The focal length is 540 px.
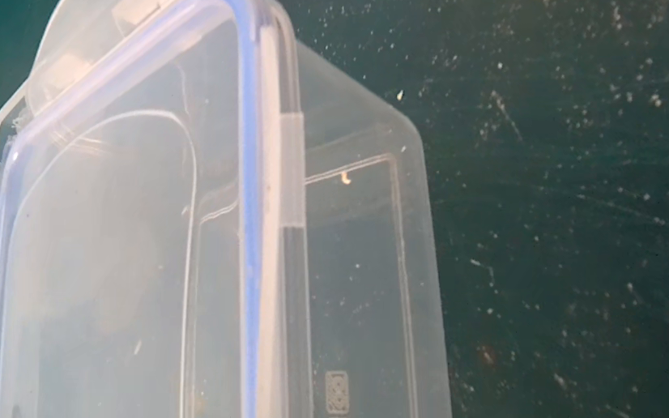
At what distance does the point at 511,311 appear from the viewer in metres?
0.159

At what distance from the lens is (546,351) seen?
152 millimetres

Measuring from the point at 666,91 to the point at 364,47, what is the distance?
0.098m

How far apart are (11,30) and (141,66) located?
0.444 m

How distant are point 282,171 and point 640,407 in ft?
0.326

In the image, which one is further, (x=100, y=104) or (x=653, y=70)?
(x=100, y=104)

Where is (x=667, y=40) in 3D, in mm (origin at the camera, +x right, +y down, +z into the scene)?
(79, -37, 150)

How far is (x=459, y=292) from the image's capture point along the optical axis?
6.67 inches

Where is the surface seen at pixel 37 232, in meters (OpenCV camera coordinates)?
(-0.104, 0.007, 0.177)

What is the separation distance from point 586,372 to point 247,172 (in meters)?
0.098

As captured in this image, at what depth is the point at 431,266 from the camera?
177 mm

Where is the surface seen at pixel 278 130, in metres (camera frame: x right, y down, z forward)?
(-0.012, -0.015, 0.113)

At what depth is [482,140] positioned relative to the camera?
17.5 cm

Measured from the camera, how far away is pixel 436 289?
0.571 ft

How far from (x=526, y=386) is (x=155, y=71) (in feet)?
0.447

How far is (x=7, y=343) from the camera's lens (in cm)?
17.3

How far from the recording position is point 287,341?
0.100 meters

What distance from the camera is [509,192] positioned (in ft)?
0.547

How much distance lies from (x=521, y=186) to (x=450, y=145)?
2.6cm
